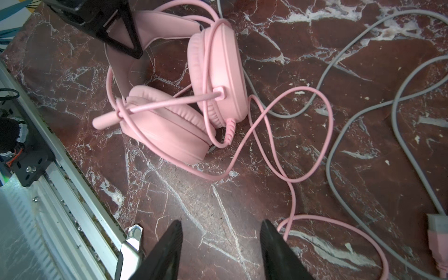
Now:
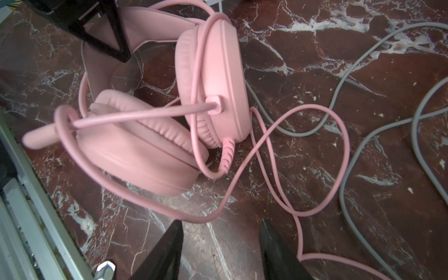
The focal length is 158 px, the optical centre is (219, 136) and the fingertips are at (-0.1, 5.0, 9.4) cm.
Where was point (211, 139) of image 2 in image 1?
[217, 120]
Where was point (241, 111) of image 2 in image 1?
[239, 97]
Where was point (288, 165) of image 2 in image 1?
[283, 144]
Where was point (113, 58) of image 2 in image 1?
[129, 56]
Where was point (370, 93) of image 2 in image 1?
[358, 78]
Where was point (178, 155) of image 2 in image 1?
[195, 132]
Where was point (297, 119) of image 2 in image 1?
[292, 104]
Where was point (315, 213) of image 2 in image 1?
[304, 179]
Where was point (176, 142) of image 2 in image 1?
[193, 123]
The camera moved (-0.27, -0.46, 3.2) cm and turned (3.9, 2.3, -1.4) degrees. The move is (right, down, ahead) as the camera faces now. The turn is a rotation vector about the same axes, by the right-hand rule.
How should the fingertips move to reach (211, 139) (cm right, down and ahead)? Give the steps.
In image 1: (217, 120)
Lens distortion: small
Without the rotation = (217, 120) rotated by (-3.9, -2.3, 1.4) degrees = (211, 131)
Parallax in y = 131 - 139 = -8 px, too small to triangulate
Estimated depth: about 12.6 cm
Right of the camera = (x - centre x) * depth / focal length = (211 - 219) * 12.6 / 158 = -0.6 cm
Down from the camera = (y - centre y) * depth / focal length = (139 - 136) * 12.6 / 158 = 0.2 cm
Offset = (right, down, depth) - fingertips = (-0.6, 0.2, 12.6) - (-0.1, 5.0, 9.4) = (-0.5, -4.8, 3.2) cm
Is that point where the fingertips would close? no
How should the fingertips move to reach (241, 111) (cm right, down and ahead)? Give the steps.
In image 1: (239, 97)
Lens distortion: small
Without the rotation = (239, 97) rotated by (-3.9, -2.3, 1.4) degrees = (233, 109)
Parallax in x = 233 - 241 = -8 px, too small to triangulate
Estimated depth: about 11.4 cm
Right of the camera = (x - centre x) * depth / focal length = (241 - 219) * 11.4 / 158 = 1.6 cm
Down from the camera = (y - centre y) * depth / focal length = (111 - 136) * 11.4 / 158 = -1.8 cm
Offset = (right, down, depth) - fingertips = (1.6, -1.8, 11.4) - (-0.1, 5.0, 9.4) = (1.7, -6.8, 2.0) cm
Is that point where the fingertips would close? no
